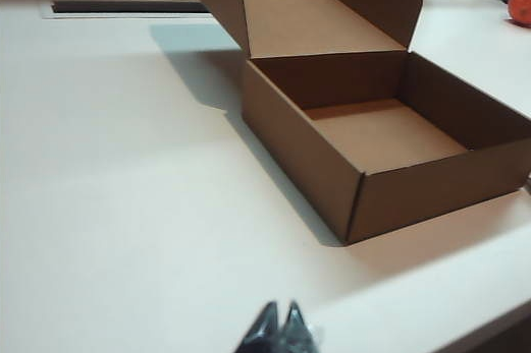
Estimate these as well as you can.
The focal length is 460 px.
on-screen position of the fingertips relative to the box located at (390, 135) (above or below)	below
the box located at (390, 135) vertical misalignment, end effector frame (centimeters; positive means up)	-15
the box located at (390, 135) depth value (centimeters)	47
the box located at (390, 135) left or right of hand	right
